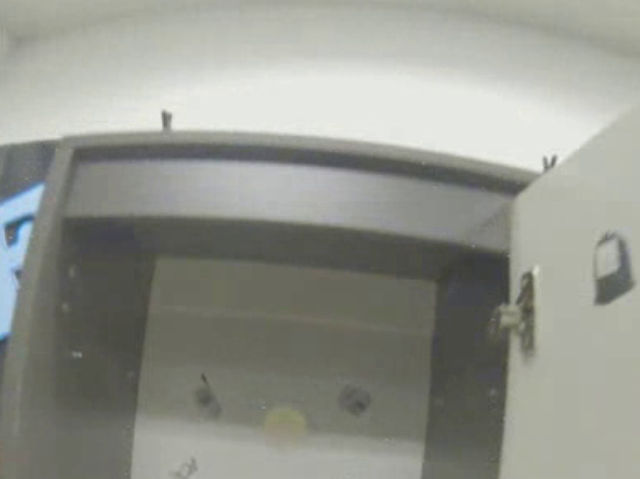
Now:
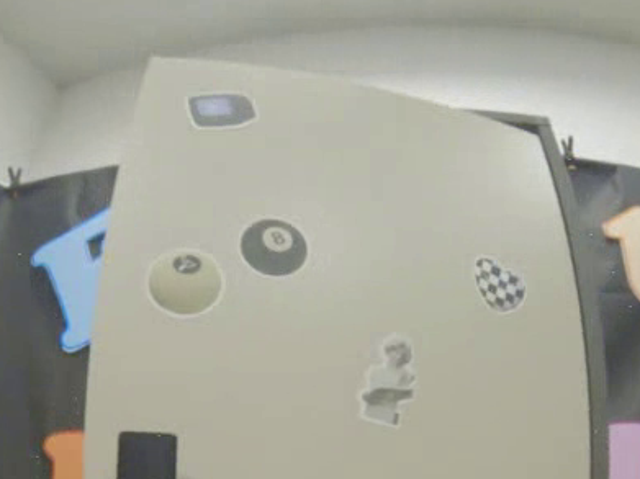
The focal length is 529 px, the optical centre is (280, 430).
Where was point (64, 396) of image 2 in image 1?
out of view
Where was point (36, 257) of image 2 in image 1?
out of view
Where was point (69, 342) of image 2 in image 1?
out of view
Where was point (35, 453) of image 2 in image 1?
out of view
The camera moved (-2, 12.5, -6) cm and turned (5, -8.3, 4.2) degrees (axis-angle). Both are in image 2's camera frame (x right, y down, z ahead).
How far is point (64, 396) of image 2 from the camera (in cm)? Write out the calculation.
Same point in image 1: out of view, so can't triangulate
Depth by eye ~ 93.1 cm
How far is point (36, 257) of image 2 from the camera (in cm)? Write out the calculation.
Same point in image 1: out of view, so can't triangulate
Depth by eye ~ 98.1 cm
